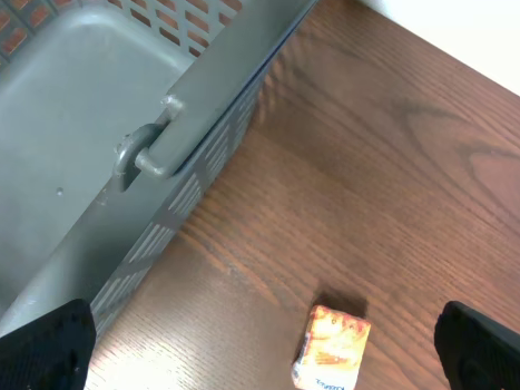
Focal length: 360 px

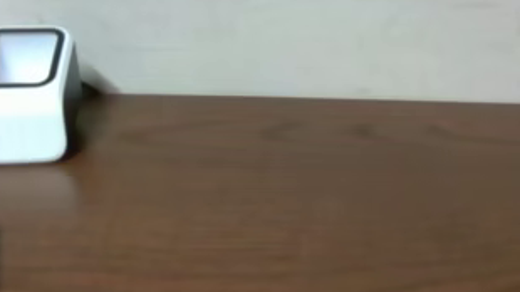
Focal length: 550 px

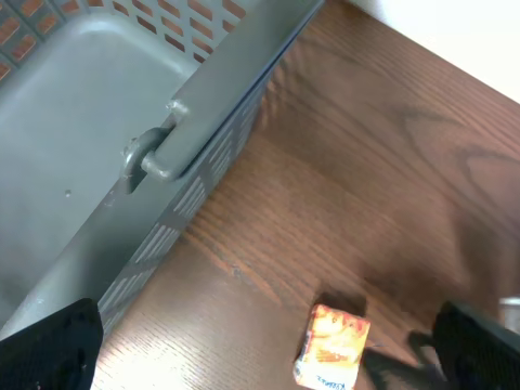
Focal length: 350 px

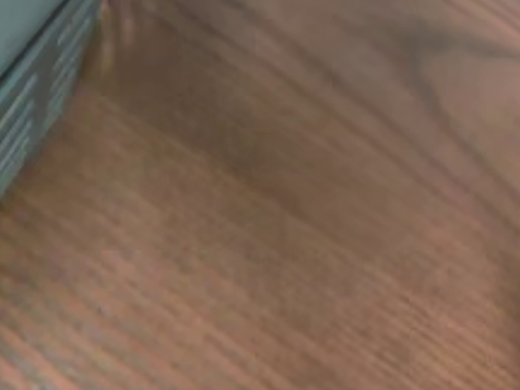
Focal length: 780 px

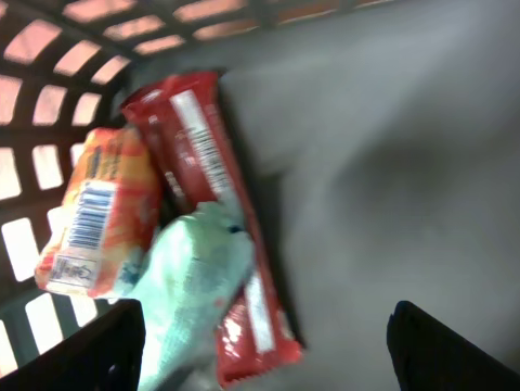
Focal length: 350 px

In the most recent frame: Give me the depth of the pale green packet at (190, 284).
15 cm.
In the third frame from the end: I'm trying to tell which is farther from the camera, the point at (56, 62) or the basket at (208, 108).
The point at (56, 62).
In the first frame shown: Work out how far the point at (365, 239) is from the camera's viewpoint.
38 cm.
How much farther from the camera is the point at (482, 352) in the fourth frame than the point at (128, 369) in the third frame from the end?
6 cm.
